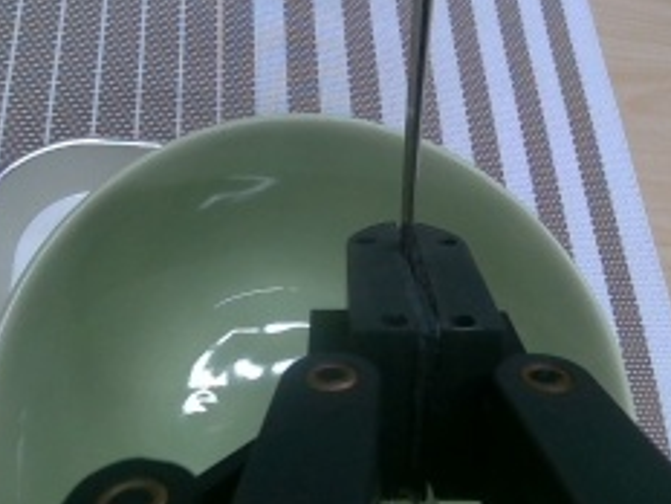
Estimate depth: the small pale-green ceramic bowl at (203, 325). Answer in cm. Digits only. 16.0
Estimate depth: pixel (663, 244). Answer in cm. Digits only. 23.7
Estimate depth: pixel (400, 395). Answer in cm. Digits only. 8.2
